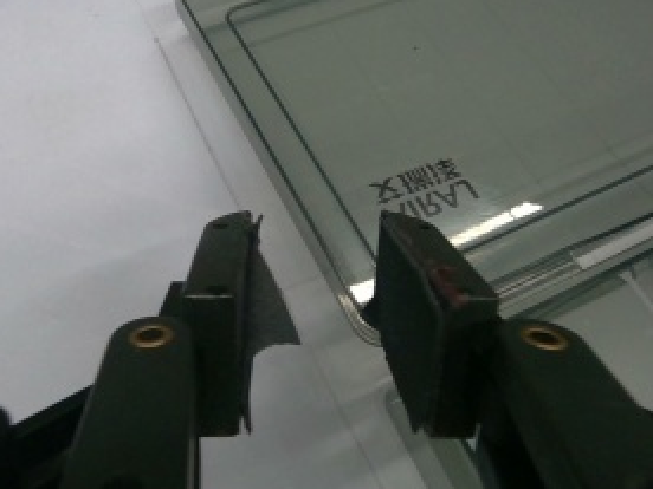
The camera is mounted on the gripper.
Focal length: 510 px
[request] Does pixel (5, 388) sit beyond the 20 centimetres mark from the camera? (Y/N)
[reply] N
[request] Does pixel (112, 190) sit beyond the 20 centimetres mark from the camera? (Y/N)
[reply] N
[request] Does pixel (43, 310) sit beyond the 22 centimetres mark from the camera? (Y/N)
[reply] N
